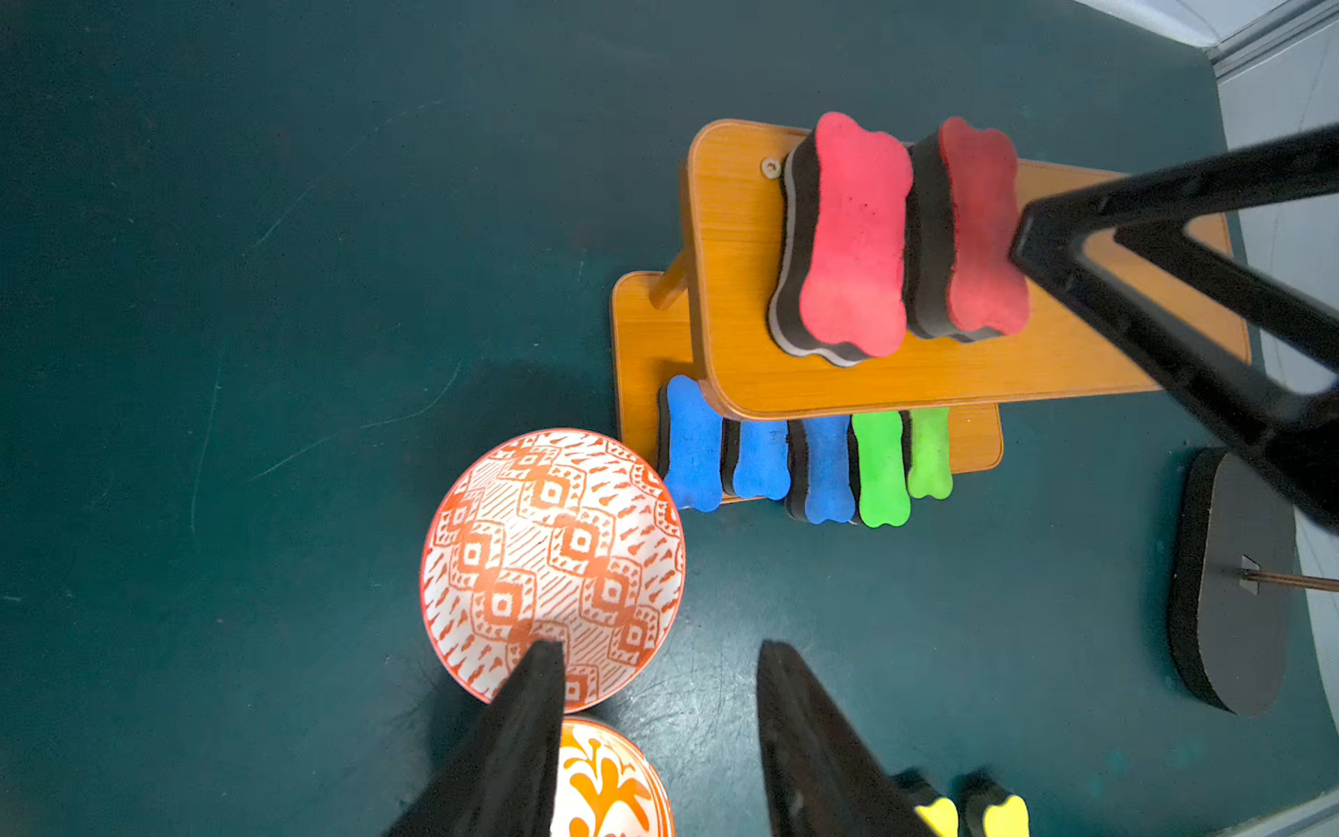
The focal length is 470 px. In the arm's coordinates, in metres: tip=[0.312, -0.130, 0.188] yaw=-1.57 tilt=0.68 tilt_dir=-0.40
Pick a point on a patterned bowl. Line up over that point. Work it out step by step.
Patterned bowl: at (555, 536)
Spot straight below the gripper: (571, 553)
Gap right in the image ≈ -0.009 m
Gap up in the image ≈ 0.009 m
Image right, in the arm's axes = (cos(yaw), sin(yaw)) = (cos(-1.57), sin(-1.57)) = (0.001, -1.000)
Image up, in the arm's axes = (-sin(yaw), cos(yaw)) = (1.000, 0.001)
Move = gap right × image right + gap up × image up = -0.009 × (0.001, -1.000) + 0.009 × (1.000, 0.001) = (0.009, 0.009) m
New position = tip + move = (0.312, -0.130) + (0.009, 0.009) = (0.321, -0.121) m
Length of the move = √(0.009² + 0.009²) = 0.013 m
Lined up already (within 0.02 m)? 0.013 < 0.02, so yes
